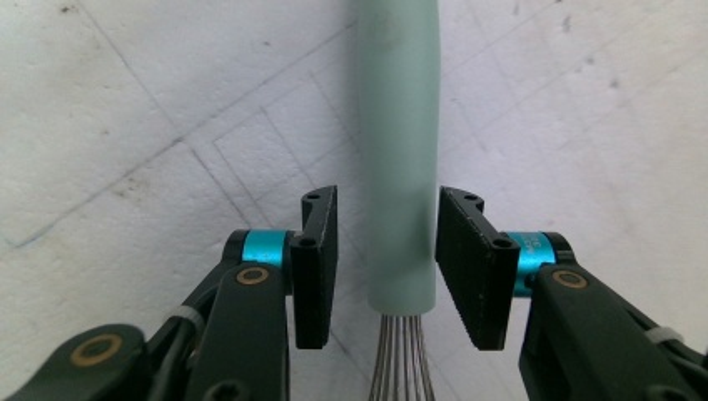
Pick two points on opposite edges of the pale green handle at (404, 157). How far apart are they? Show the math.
Physical span ≈ 1.9 cm
Opposite edges: (364, 157), (436, 157)
Apparent span = 436 - 364 = 72 px
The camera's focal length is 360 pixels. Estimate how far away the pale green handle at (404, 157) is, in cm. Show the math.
Depth = focal length × physical span / apparent span = 360 × 1.9 / 72 = 9.5 cm
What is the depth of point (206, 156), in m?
0.117
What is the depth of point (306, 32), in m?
0.116
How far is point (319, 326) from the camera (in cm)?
7.2
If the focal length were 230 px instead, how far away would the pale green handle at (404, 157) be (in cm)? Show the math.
Depth = focal length × physical span / apparent span = 230 × 1.9 / 72 = 6.1 cm
